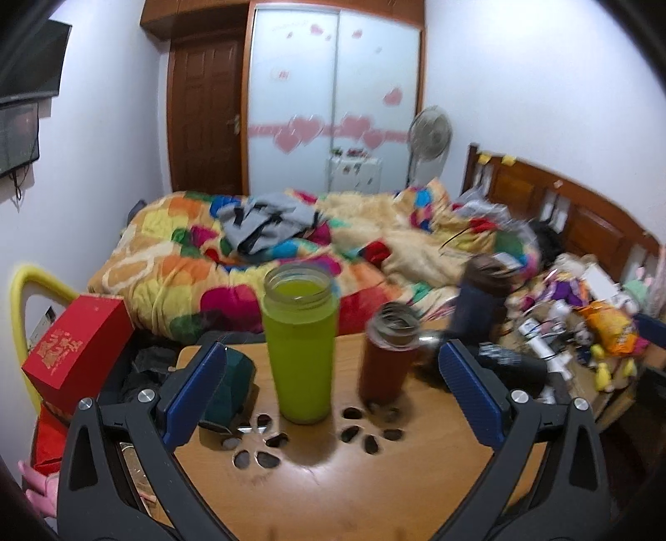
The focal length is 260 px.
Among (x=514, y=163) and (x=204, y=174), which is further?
(x=204, y=174)

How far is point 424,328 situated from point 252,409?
0.30m

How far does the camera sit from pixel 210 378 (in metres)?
0.09

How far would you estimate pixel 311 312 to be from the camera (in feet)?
0.60

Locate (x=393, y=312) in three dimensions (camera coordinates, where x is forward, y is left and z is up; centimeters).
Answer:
(24.9, -6.0, -4.4)

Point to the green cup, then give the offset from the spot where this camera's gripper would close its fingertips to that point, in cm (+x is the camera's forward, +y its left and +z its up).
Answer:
(301, 346), offset (6.2, 2.5, -2.5)

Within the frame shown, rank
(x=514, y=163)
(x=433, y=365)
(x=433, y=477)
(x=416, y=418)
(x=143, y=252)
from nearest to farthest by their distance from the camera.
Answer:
(x=433, y=477) < (x=416, y=418) < (x=433, y=365) < (x=143, y=252) < (x=514, y=163)

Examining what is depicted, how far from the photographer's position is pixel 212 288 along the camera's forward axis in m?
0.51

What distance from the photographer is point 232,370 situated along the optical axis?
0.806 feet

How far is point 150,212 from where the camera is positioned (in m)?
0.80

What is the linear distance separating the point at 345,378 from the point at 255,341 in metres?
0.22

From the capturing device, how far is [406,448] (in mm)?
229

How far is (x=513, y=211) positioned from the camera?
120.9cm

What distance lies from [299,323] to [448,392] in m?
0.25

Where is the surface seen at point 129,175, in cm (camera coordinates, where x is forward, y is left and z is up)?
(150.6, 168.2, 77.4)

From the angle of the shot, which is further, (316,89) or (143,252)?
(316,89)

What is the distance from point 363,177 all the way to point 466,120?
0.92 meters

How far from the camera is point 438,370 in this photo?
0.30 meters
